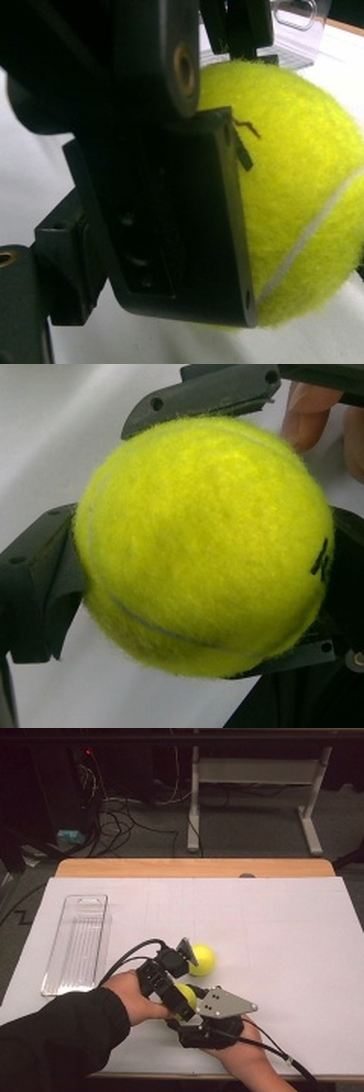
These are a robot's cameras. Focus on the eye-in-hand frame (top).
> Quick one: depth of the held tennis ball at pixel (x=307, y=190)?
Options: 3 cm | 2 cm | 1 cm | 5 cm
5 cm
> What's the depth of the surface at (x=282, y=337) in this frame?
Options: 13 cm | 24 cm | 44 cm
13 cm
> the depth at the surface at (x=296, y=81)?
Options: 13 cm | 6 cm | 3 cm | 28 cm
6 cm
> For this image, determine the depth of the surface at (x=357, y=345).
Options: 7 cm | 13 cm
13 cm
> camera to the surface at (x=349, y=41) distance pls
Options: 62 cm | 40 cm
40 cm
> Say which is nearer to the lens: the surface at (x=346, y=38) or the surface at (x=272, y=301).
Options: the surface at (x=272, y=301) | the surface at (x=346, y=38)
the surface at (x=272, y=301)
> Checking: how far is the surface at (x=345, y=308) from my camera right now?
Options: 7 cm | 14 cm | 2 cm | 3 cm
14 cm
